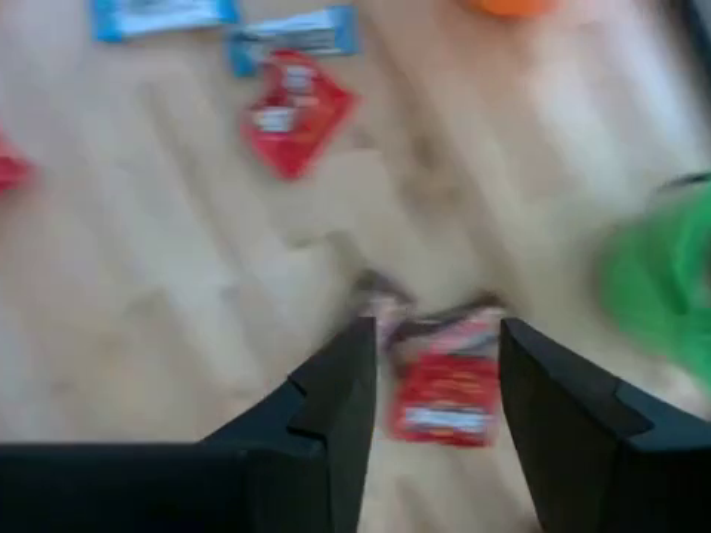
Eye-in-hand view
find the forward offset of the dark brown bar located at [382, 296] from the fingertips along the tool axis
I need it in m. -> The dark brown bar located at [382, 296]: 0.210 m.
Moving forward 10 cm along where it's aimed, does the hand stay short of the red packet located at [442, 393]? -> yes
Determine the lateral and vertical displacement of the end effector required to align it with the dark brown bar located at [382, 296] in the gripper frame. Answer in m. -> You'd move 0.025 m left and 0.083 m down.
